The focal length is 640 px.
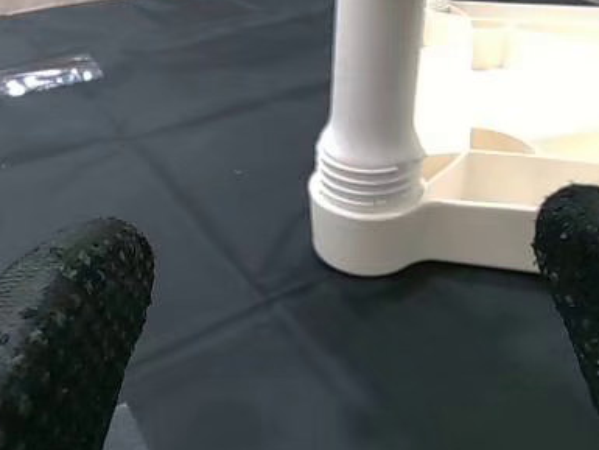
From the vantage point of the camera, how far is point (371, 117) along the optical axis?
25.8 cm

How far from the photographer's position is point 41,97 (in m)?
0.451

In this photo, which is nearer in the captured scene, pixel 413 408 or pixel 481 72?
pixel 413 408

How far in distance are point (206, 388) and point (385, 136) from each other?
0.122 m

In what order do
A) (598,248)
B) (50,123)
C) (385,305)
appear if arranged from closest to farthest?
1. (598,248)
2. (385,305)
3. (50,123)

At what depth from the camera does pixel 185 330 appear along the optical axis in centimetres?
26.1

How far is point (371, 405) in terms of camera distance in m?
0.231

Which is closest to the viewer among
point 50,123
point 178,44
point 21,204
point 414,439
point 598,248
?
point 598,248

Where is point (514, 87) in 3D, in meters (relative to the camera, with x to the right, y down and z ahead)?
(0.139, -0.089, 0.402)

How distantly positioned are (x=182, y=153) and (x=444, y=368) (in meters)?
0.210

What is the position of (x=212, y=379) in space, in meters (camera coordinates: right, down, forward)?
(-0.032, 0.057, 0.241)

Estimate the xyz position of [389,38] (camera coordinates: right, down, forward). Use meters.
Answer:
(0.035, -0.072, 0.238)

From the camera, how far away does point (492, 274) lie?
0.290 m

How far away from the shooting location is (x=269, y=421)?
226 mm

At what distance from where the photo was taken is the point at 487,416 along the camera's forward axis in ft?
0.744

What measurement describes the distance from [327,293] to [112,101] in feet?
0.810

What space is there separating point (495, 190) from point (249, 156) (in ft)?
0.480

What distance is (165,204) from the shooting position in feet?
1.103

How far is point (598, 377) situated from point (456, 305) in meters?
0.192

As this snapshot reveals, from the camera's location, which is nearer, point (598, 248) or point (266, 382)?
point (598, 248)

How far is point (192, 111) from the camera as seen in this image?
0.430 m

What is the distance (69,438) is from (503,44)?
1.476 ft

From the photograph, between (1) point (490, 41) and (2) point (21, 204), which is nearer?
(2) point (21, 204)
